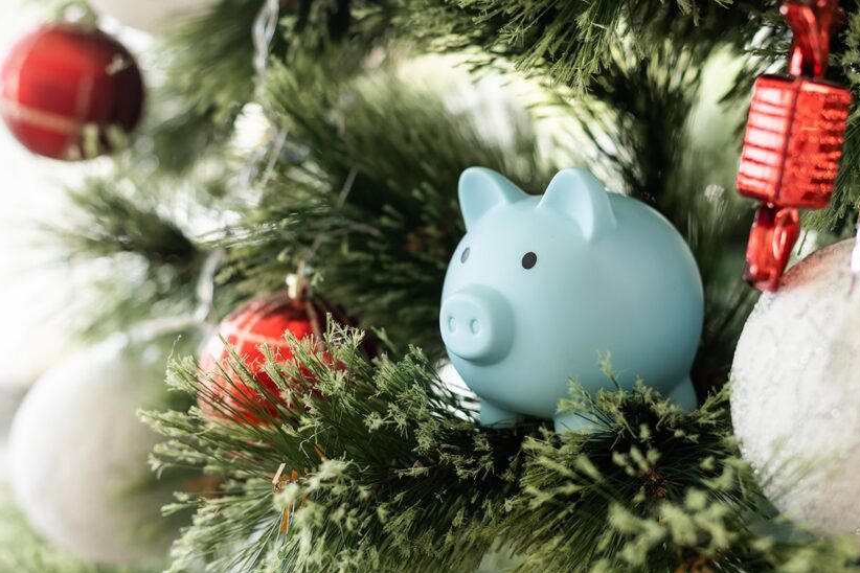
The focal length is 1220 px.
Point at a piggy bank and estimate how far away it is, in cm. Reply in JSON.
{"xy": [566, 297], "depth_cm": 41.9}
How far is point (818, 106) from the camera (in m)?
0.371
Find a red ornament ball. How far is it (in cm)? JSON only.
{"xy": [250, 348], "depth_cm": 48.4}
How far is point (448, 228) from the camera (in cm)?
52.6
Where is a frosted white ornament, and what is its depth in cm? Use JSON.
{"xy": [93, 455], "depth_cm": 56.1}
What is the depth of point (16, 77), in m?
0.657
